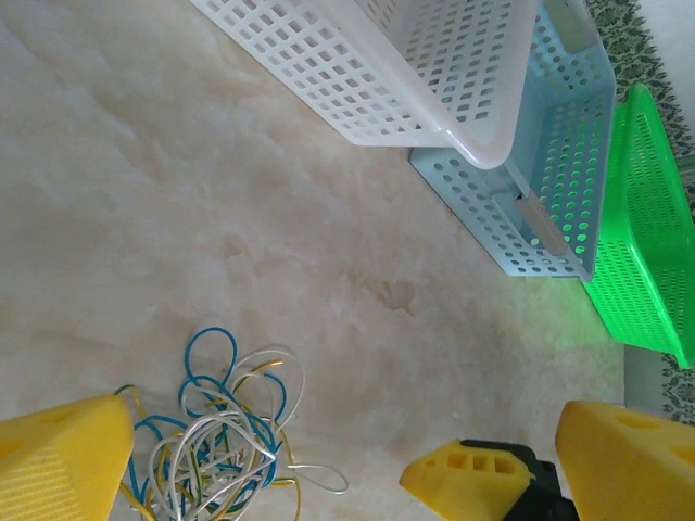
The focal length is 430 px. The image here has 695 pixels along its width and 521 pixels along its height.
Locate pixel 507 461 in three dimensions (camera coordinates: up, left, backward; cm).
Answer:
(-10.4, -8.8, -22.4)

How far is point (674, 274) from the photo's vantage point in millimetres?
708

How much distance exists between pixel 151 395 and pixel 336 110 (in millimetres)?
196

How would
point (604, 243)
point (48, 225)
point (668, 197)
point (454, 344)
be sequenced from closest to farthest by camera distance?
point (48, 225)
point (454, 344)
point (604, 243)
point (668, 197)

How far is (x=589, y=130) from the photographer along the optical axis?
496mm

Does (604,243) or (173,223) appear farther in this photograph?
(604,243)

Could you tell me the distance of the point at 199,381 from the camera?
0.225m

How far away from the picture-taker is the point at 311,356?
10.86 inches

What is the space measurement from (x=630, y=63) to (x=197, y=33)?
0.672 meters

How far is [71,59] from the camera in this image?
197mm

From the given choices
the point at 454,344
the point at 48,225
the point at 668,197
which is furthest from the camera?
the point at 668,197

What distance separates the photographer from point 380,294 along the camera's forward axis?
0.325 meters

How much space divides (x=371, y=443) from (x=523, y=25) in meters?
0.311

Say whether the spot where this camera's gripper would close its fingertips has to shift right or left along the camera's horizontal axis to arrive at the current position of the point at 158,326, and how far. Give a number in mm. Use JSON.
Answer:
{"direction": "left", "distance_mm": 92}

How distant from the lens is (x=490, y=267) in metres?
0.438

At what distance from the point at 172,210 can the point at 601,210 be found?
41.3 centimetres

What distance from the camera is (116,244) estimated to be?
204 mm

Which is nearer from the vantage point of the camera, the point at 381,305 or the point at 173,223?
the point at 173,223

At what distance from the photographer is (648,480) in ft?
0.225

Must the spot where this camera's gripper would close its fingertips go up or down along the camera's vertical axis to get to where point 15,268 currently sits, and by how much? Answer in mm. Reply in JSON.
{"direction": "up", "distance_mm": 32}

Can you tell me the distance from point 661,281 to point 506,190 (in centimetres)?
56.3

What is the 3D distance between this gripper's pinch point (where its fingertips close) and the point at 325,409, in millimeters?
196

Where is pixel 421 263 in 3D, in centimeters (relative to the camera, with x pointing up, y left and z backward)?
(0.1, -6.9, -36.2)

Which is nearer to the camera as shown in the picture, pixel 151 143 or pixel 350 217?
pixel 151 143

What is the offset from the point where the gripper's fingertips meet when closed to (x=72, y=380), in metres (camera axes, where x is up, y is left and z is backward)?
(-0.017, 0.119, -0.093)

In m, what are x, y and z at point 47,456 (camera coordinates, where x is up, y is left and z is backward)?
(-0.032, 0.048, -0.070)

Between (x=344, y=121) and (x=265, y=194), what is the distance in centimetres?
7.3
